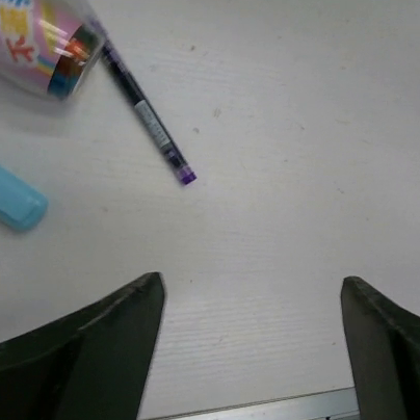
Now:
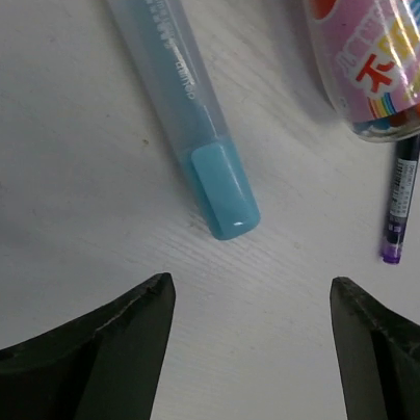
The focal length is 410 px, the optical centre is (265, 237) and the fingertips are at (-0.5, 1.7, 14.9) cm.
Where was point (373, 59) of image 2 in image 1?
[9, 41]
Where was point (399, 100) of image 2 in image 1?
[49, 55]
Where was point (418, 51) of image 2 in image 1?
[32, 20]
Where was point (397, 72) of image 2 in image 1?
[30, 39]
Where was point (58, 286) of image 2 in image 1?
out of view
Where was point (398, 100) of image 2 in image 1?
[48, 55]
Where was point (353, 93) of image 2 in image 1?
[23, 71]
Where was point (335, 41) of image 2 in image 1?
out of view
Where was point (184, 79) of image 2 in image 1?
out of view
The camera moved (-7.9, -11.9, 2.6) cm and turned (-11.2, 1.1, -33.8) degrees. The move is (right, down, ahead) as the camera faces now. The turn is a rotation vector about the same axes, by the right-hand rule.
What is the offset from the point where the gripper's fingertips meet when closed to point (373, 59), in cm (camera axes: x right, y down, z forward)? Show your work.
In image 1: (9, 41)
Lens distortion: small
Without the rotation = (9, 41) rotated by (11.2, -1.1, 33.8) degrees = (161, -207)
Disparity in y = -207 - 59 = -266 px
Pixels from centre = -207 - 237 = -444 px
Depth = (focal length * move down - pixels from centre * move ahead) / disparity = (410 * (-11.9) - (-444) * 2.6) / (-266) = (-4879 - (-1154.4)) / (-266) = -3724.6 / (-266) = 14.0 cm
Right of the camera = (x - centre x) * depth / focal length = (373 - 265) * 14.0 / 410 = 3.7 cm
Down from the camera = (y - centre y) * depth / focal length = (59 - 237) * 14.0 / 410 = -6.1 cm
From the fingertips = (right, down, depth) - fingertips = (3.7, -6.1, 14.0) - (-0.5, 1.7, 14.9) = (4.2, -7.8, -0.9) cm
Would the fingertips close on that exact spot? no
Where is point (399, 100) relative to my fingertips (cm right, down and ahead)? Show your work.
In image 1: (49, 55)
Lens distortion: small
Without the rotation = (49, 55) rotated by (11.2, -1.1, 33.8) degrees = (192, -162)
Disparity in y = -162 - 100 = -262 px
Pixels from centre = -162 - 237 = -399 px
Depth = (focal length * move down - pixels from centre * move ahead) / disparity = (410 * (-11.9) - (-399) * 2.6) / (-262) = (-4879 - (-1037.4)) / (-262) = -3841.6 / (-262) = 14.7 cm
Right of the camera = (x - centre x) * depth / focal length = (399 - 265) * 14.7 / 410 = 4.8 cm
Down from the camera = (y - centre y) * depth / focal length = (100 - 237) * 14.7 / 410 = -4.9 cm
From the fingertips = (right, down, depth) - fingertips = (4.8, -4.9, 14.7) - (-0.5, 1.7, 14.9) = (5.3, -6.6, -0.2) cm
Would the fingertips close on that exact spot? no
